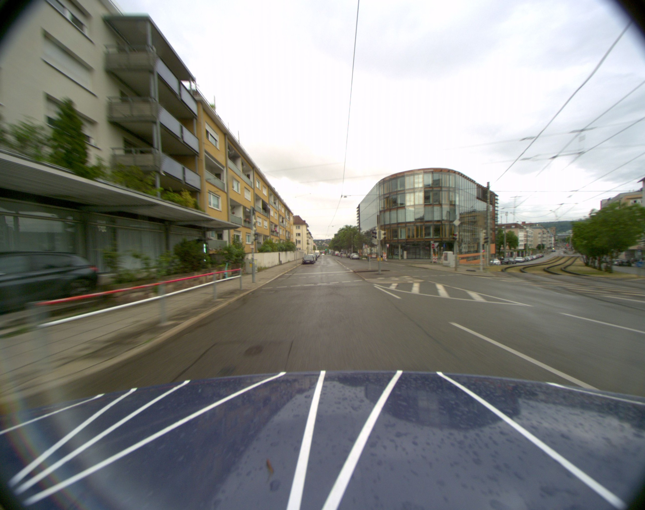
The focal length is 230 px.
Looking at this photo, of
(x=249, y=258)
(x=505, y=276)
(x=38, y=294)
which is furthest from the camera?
(x=249, y=258)

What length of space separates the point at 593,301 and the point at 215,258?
1995cm

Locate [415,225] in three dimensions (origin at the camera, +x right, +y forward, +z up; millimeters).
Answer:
(17359, 42933, 6044)

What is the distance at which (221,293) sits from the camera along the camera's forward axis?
9.76 m

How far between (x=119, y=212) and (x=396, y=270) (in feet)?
58.8

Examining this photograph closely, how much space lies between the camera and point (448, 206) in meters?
42.4

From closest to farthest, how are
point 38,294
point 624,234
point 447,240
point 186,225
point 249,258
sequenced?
point 38,294 → point 186,225 → point 249,258 → point 624,234 → point 447,240

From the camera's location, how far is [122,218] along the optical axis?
10330 mm

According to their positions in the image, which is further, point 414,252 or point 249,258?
point 414,252

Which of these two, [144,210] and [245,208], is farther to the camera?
[245,208]

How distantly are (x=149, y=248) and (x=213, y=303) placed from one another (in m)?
7.46

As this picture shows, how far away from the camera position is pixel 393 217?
45239mm

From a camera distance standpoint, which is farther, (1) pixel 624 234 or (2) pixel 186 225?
(1) pixel 624 234

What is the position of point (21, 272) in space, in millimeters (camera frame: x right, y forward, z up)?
(-6850, 5139, -331)

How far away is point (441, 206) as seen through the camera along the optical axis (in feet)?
138

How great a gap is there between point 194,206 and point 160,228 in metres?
4.47

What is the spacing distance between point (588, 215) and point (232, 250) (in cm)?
3952

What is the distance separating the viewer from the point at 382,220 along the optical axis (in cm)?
4856

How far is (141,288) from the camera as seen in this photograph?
7.37m

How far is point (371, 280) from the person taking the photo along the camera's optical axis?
12.9 metres

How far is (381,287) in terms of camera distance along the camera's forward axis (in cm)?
1045

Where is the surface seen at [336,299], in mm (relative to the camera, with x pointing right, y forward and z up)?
(451, 8233, -1513)

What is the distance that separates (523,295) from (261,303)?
9.46 m
